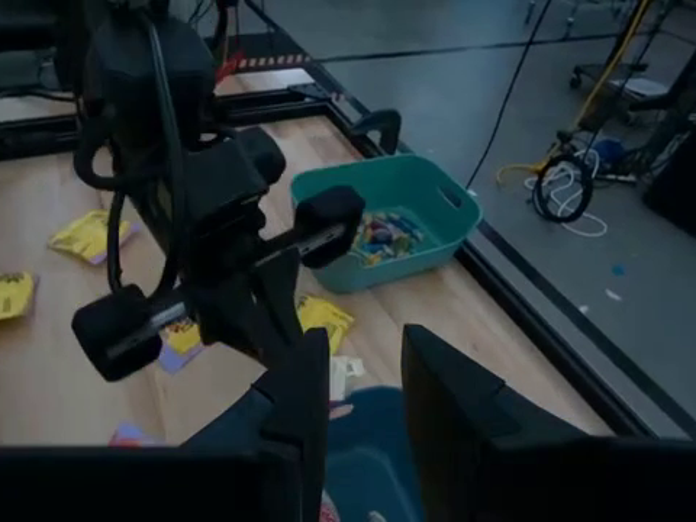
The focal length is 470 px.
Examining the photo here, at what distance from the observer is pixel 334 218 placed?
30.1 cm

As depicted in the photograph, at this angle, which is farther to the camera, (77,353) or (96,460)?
(77,353)

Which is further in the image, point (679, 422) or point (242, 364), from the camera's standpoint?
point (679, 422)

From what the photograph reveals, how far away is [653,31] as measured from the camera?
10.697 feet

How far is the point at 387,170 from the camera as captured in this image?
2.013 feet

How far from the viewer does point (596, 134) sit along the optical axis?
98.85 inches

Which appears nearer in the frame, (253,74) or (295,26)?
(253,74)

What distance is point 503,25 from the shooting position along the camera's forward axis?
4003 mm

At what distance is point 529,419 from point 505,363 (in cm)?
46.9

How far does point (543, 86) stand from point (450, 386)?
141.48 inches

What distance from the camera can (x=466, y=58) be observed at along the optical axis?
3383 mm

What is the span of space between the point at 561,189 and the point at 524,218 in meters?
0.25

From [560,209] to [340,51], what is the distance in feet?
6.03

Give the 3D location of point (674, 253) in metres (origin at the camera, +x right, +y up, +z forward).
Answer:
(1.388, 0.034, 2.120)

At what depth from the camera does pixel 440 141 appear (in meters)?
2.52

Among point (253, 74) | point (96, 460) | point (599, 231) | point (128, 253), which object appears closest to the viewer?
point (96, 460)

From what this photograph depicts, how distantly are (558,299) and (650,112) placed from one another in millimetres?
1839

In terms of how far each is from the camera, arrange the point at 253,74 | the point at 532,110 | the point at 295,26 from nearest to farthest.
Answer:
the point at 253,74 → the point at 532,110 → the point at 295,26

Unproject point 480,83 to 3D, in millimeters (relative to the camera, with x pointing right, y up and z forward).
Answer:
(850, 1149, 3128)

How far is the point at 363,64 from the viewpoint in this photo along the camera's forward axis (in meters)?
3.09

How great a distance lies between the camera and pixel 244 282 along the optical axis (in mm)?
274

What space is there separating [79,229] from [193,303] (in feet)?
1.18

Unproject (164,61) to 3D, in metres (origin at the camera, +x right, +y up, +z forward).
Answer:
(-0.098, 0.107, 0.244)
